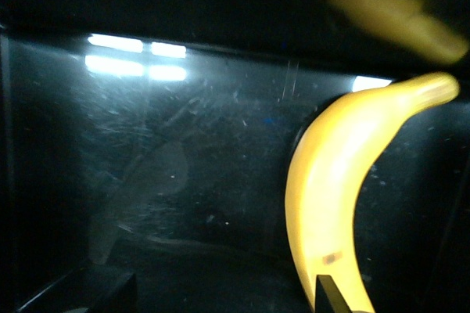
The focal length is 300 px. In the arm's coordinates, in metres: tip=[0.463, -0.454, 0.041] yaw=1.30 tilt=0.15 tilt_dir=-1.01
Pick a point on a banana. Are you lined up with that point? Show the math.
Banana: pixel (337, 150)
Where the gripper would land: (236, 254)
Error right in the picture ≈ 0.058 m
Error up in the picture ≈ 0.075 m
Picture right, in the arm's axes = (cos(yaw), sin(yaw)) = (cos(1.30), sin(1.30)) = (0.267, 0.964)
Picture up, in the arm's axes = (-sin(yaw), cos(yaw)) = (-0.964, 0.267)
Move = error right × picture right + error up × picture up = 0.058 × (0.267, 0.964) + 0.075 × (-0.964, 0.267) = (-0.057, 0.076) m
Target = tip + move = (0.463, -0.454) + (-0.057, 0.076) = (0.406, -0.378) m
Length of the move = √((-0.057)² + 0.076²) = 0.095 m
Lined up (within 0.02 m)? 0.095 ≥ 0.02, so no
